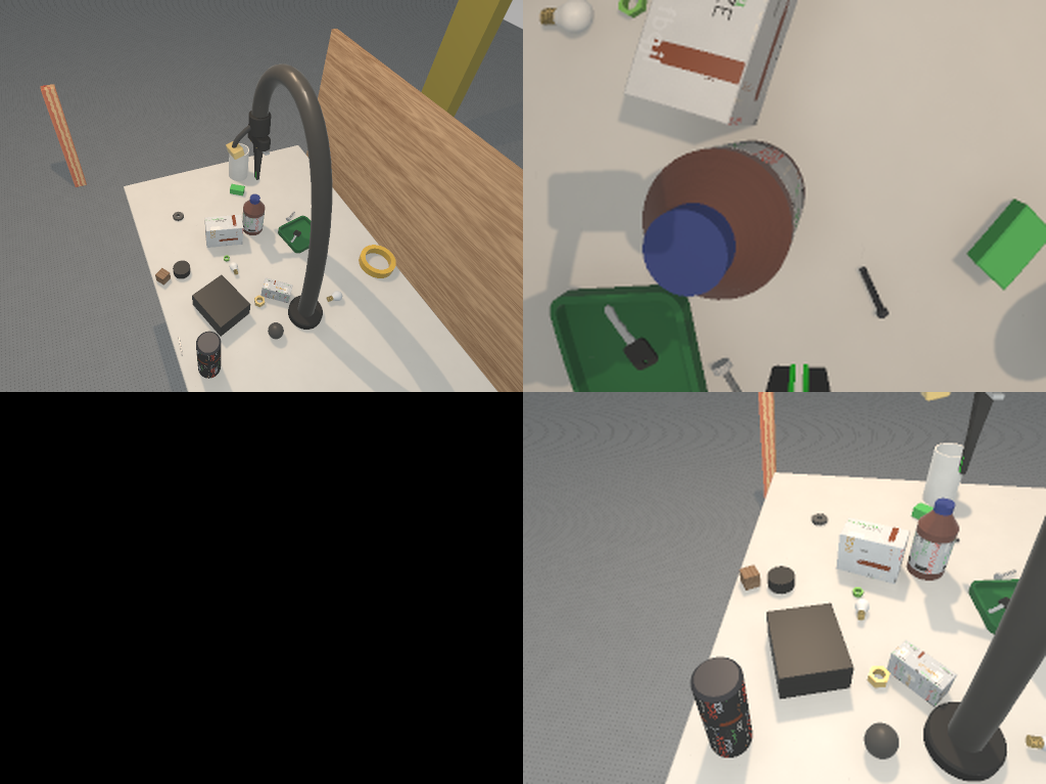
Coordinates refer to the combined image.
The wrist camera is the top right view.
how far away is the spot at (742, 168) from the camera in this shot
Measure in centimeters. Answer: 17.8
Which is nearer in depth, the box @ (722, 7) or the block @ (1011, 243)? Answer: box
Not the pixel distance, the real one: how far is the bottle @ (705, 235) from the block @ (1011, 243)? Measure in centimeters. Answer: 18.6
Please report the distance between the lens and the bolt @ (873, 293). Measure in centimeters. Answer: 27.6
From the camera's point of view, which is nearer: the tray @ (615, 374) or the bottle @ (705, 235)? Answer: bottle
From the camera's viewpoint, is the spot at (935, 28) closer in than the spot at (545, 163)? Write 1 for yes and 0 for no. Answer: 1
